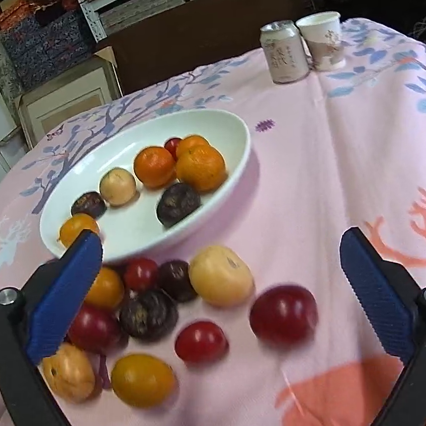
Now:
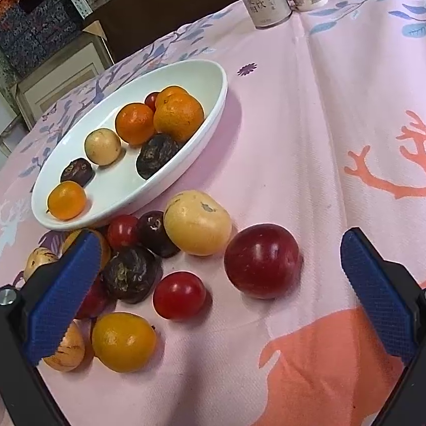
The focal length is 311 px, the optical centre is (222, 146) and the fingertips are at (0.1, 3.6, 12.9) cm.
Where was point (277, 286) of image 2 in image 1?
[294, 339]
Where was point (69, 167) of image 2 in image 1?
[81, 198]
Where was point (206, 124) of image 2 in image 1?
[230, 180]
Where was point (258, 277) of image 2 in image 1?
[278, 331]
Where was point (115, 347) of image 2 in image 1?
[134, 385]
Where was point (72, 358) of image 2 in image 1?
[83, 391]
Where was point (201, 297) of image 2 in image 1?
[221, 345]
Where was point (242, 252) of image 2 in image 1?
[266, 308]
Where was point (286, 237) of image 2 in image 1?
[308, 297]
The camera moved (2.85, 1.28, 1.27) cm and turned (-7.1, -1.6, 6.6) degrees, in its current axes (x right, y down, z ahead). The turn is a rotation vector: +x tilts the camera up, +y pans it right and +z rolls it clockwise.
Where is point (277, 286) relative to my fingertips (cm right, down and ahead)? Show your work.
Same point in image 1: (294, 339)
Lens distortion: too large to triangulate
Depth by eye ≈ 13.7 cm
Right of the camera ≈ 2.6 cm
Down from the camera ≈ 6.7 cm
From the fingertips = (right, down, depth) - fingertips = (2.6, 6.7, 13.7) - (0.1, 3.6, 12.9) = (2.5, 3.1, 0.8) cm
Between the fingers? no
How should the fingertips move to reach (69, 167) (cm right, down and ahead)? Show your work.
Same point in image 1: (81, 198)
Lens distortion: too large to triangulate
Depth by eye ≈ 31.9 cm
Right of the camera ≈ -17.2 cm
Down from the camera ≈ 2.3 cm
From the fingertips = (right, down, depth) - fingertips = (-17.2, 2.3, 31.9) - (0.1, 3.6, 12.9) = (-17.3, -1.3, 19.0) cm
Between the fingers? no
